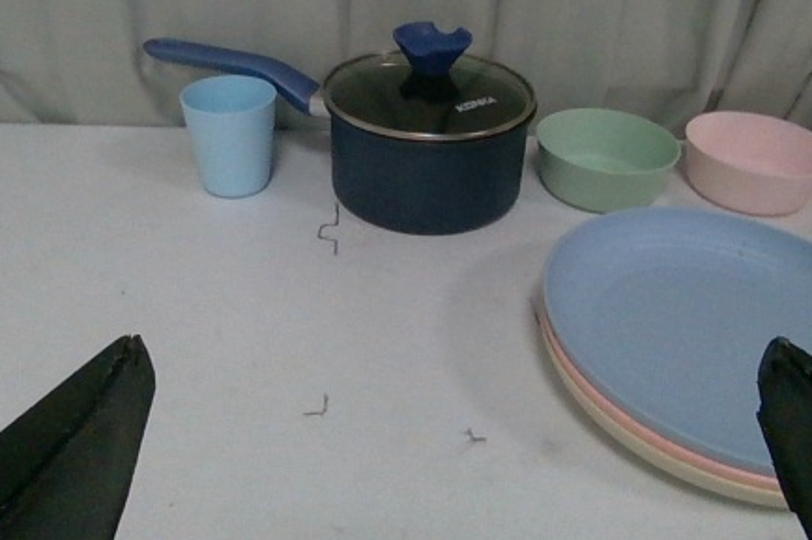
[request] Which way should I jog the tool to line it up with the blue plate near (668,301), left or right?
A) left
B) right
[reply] B
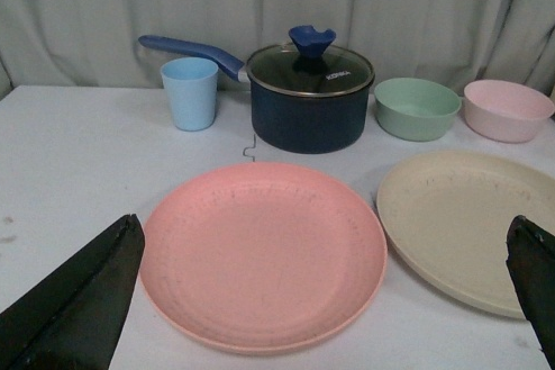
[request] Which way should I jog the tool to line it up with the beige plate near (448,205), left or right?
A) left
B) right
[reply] B
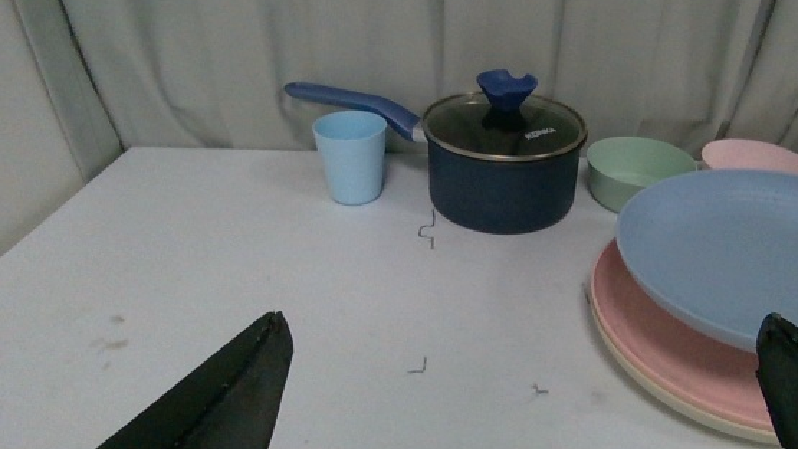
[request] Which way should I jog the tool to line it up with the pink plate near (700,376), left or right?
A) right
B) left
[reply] A
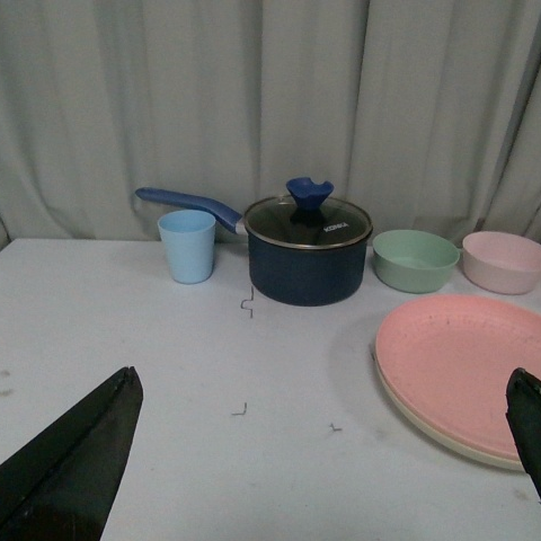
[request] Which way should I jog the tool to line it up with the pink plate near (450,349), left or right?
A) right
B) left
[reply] A
